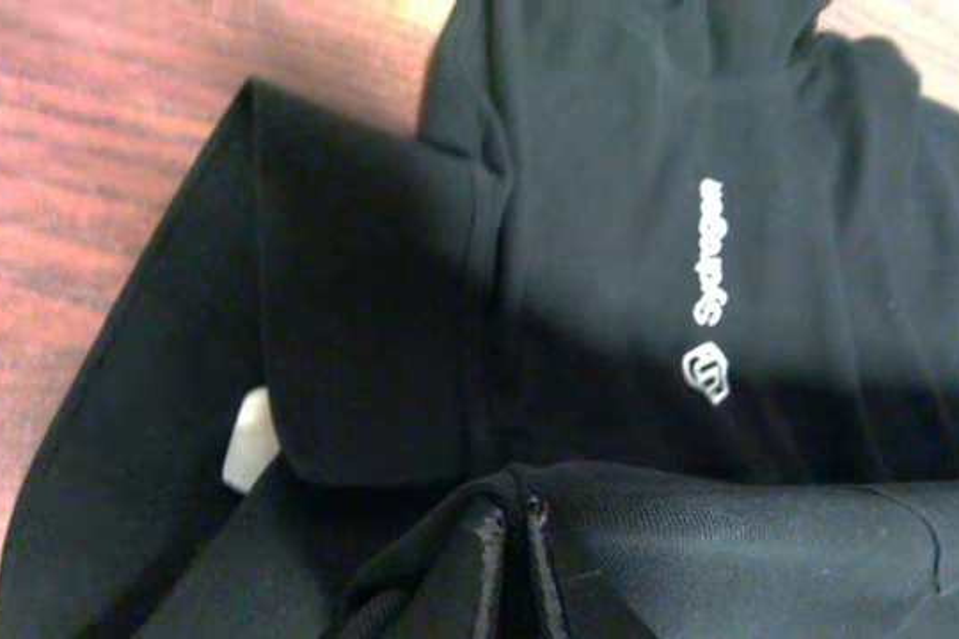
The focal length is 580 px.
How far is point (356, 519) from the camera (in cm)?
15.4
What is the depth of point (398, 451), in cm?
16.1
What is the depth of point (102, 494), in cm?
13.5
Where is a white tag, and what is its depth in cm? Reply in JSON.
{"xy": [249, 437], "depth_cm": 14.8}
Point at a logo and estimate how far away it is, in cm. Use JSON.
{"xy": [709, 362], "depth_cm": 22.2}
